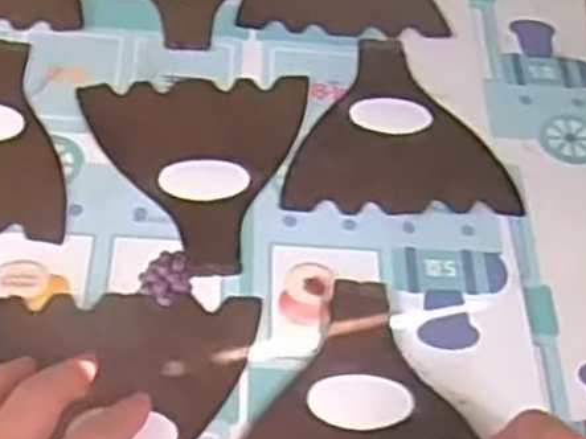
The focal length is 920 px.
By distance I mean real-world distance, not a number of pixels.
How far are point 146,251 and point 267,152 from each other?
9.5cm

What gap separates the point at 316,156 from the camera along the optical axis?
533mm

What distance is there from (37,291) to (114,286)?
0.127 ft

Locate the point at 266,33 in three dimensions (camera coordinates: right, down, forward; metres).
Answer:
(-0.017, -0.119, 0.582)

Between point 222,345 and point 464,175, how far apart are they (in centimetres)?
17.7

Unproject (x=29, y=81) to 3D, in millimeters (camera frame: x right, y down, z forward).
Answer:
(-157, -82, 542)

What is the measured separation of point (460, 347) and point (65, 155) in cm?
24.1

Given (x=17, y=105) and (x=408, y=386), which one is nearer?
(x=408, y=386)

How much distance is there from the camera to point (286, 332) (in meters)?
0.472

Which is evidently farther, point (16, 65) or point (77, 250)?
point (16, 65)

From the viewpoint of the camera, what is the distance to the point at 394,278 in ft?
1.627

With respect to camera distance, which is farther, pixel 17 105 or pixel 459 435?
pixel 17 105

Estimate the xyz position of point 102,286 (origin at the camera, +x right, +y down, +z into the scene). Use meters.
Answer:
(-0.098, 0.034, 0.474)

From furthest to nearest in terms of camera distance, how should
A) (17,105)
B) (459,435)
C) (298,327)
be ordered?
(17,105) → (298,327) → (459,435)

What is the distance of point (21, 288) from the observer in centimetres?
46.9

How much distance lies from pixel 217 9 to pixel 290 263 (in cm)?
19.1

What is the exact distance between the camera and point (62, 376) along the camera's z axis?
1.319 ft

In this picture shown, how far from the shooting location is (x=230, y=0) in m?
0.594

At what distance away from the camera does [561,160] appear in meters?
0.552

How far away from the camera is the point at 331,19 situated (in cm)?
59.4

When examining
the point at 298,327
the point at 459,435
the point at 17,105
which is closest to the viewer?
the point at 459,435

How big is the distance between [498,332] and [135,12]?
0.297 meters

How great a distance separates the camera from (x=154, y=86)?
550 millimetres
